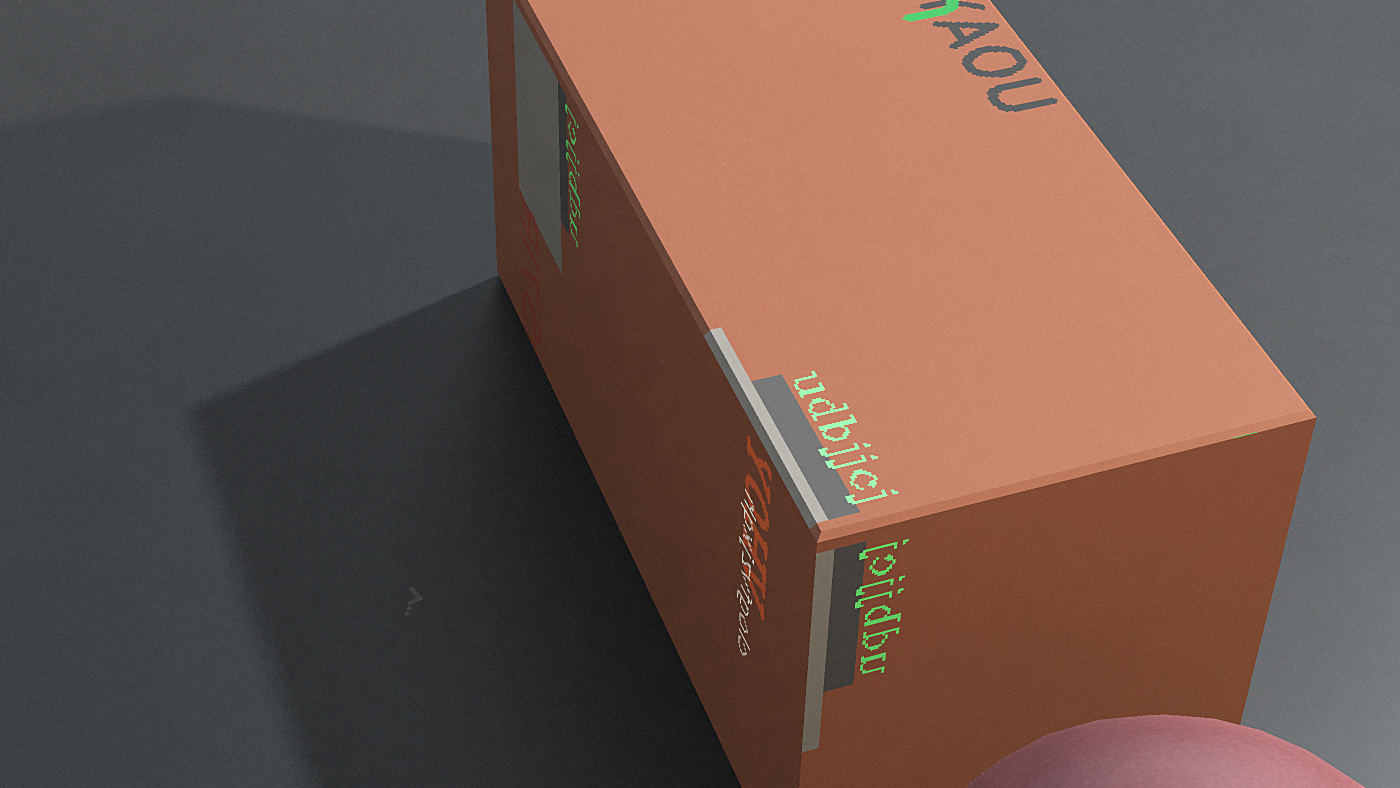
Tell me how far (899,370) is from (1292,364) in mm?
124

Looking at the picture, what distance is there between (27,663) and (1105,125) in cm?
20.9

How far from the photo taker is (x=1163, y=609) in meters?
0.32

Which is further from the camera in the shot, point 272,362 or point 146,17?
point 146,17

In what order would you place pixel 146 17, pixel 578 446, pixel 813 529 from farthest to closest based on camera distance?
pixel 146 17 > pixel 578 446 > pixel 813 529

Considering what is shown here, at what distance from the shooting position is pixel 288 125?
1.479 feet

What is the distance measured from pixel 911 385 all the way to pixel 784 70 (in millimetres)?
65

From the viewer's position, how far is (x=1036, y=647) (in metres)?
0.32

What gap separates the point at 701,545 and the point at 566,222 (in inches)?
2.28

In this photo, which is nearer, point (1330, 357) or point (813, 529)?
point (813, 529)

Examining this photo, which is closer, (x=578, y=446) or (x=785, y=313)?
(x=785, y=313)

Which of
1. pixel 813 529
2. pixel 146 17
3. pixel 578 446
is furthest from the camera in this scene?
pixel 146 17

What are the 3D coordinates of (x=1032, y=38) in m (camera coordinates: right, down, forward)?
(0.061, -0.065, 0.475)

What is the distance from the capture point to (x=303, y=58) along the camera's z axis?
1.528ft

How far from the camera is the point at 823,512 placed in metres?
0.29

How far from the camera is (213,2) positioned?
478 millimetres

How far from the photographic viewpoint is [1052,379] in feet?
1.01

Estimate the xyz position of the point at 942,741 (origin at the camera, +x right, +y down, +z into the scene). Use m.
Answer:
(0.030, 0.043, 0.321)

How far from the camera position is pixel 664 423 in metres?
0.34

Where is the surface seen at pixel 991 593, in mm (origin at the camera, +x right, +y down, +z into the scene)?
(34, 24, 305)

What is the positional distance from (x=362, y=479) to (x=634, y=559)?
4.4 cm

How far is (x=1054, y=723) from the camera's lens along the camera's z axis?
32.7 cm

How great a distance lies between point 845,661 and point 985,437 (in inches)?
1.23
